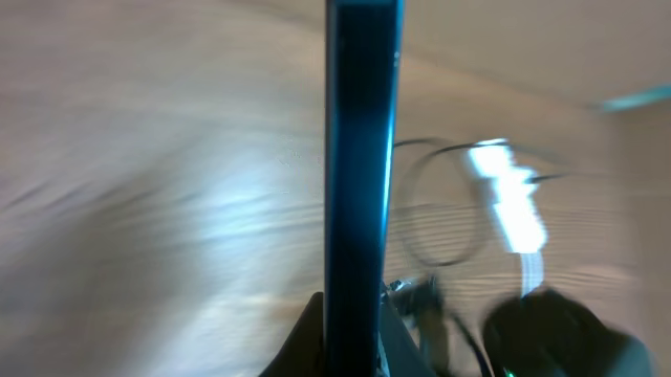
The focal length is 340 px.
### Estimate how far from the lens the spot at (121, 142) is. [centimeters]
around 35.9 cm

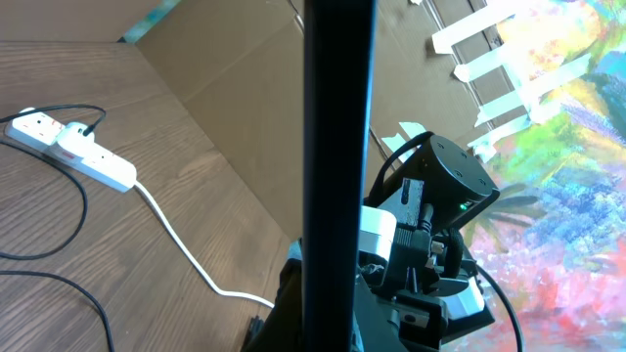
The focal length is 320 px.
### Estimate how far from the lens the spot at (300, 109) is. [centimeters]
around 95.8 cm

